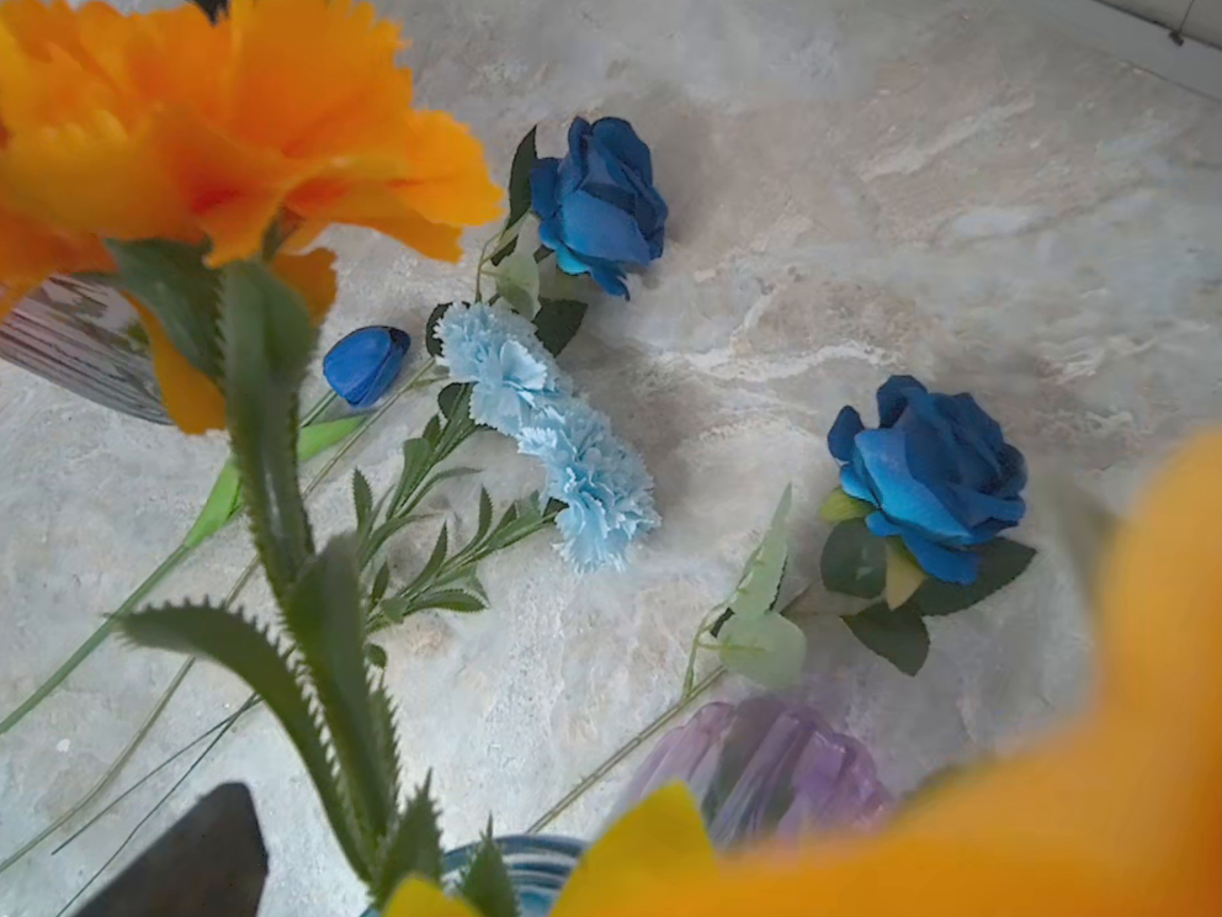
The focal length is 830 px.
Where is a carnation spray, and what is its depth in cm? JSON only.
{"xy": [548, 425], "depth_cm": 36.3}
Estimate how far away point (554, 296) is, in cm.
42.2
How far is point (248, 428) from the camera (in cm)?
10.0
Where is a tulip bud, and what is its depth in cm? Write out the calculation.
Position in the image: (367, 365)
Opposite edges: (337, 395), (402, 329)
Apparent size = √((402 - 337)² + (395 - 329)²) = 93 px
Physical size ≈ 4.6 cm
Distance = focal length × physical size / apparent size = 830 × 4.6 / 93 = 41.1 cm
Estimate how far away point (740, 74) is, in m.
0.434
